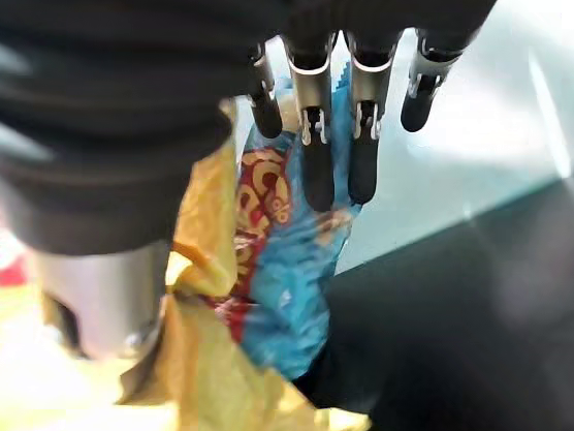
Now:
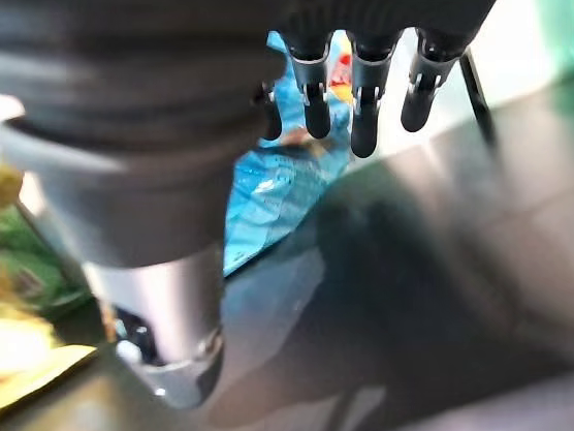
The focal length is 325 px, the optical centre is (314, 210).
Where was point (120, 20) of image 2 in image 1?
on the gripper
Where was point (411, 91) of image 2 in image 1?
on the gripper
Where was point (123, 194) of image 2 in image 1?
on the gripper
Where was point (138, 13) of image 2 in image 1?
on the gripper
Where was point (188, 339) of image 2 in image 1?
on the gripper
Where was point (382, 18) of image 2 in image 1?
on the gripper
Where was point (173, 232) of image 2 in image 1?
on the gripper
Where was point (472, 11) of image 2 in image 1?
on the gripper
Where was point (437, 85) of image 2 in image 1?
on the gripper
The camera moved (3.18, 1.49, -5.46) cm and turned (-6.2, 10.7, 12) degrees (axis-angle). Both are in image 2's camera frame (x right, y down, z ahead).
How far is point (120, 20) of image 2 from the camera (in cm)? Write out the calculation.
Same point in image 1: it moves with the camera, so can't triangulate
Depth by eye ≈ 3.7 cm
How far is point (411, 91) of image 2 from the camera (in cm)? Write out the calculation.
Same point in image 1: it moves with the camera, so can't triangulate
Depth by eye ≈ 14.8 cm
